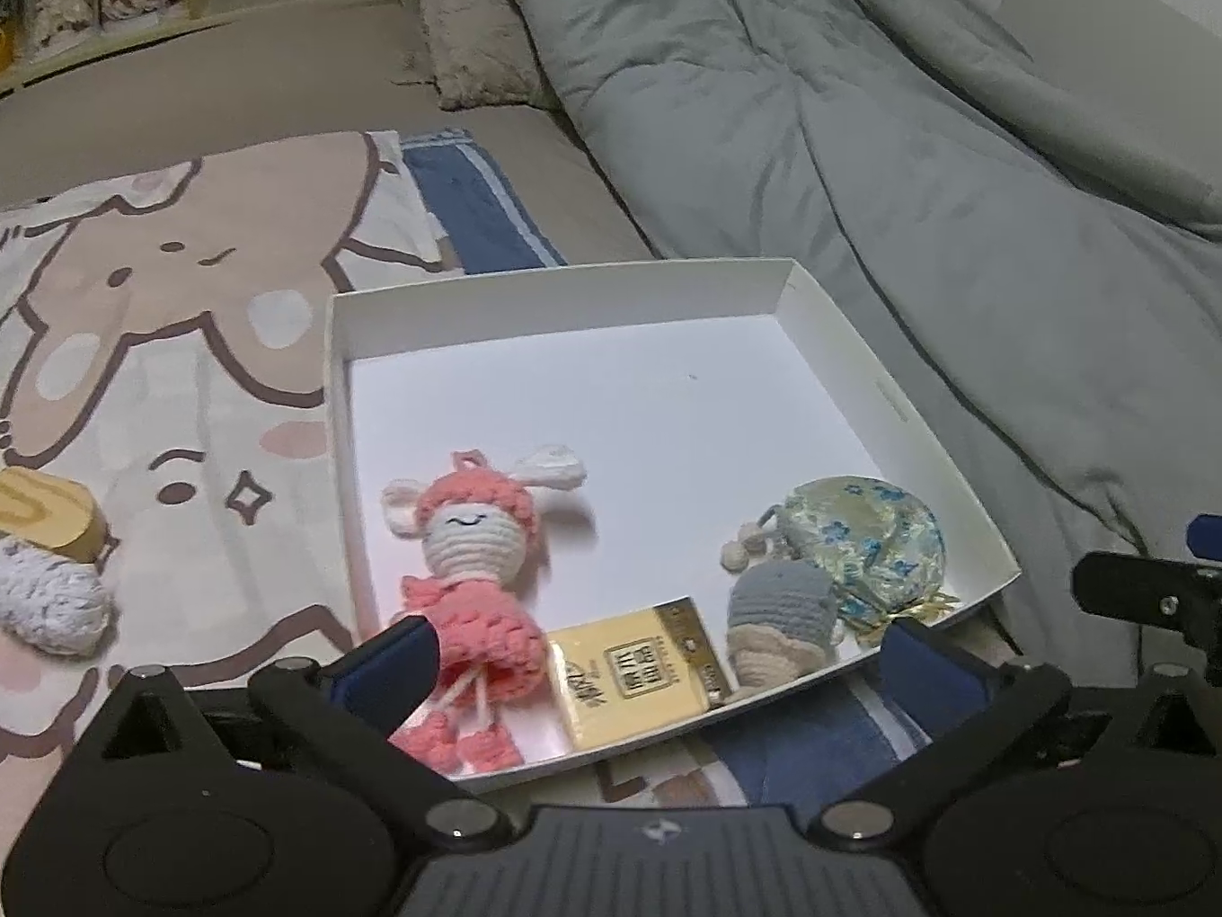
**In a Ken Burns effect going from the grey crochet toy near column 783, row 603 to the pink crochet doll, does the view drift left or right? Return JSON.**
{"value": "left"}

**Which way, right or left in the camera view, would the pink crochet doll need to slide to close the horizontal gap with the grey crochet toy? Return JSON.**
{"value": "right"}

